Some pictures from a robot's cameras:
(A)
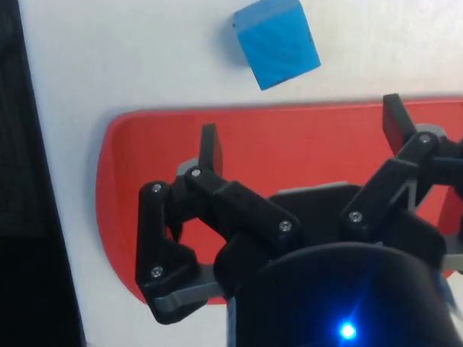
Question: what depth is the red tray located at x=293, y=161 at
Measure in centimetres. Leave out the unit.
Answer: 45.7

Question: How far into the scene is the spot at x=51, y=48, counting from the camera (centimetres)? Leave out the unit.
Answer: 39.0

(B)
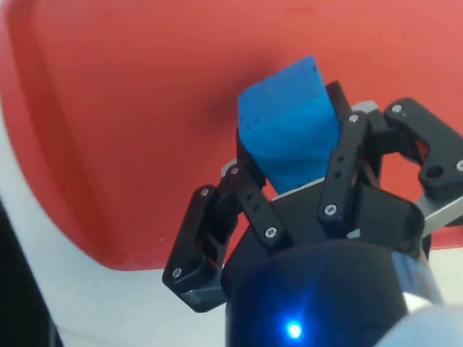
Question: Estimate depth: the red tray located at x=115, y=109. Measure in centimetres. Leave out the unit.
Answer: 32.6

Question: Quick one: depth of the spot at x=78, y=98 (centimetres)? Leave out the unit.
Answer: 31.9

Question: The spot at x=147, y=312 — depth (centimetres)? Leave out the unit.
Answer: 47.6

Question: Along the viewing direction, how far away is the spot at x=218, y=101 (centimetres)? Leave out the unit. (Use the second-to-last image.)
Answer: 42.1

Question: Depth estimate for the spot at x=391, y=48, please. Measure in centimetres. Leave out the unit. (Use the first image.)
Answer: 40.0

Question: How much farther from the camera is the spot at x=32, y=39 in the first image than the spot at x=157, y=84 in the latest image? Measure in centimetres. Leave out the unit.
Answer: 7.2

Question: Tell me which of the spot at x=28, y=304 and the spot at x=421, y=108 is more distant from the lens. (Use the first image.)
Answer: spot at x=28, y=304

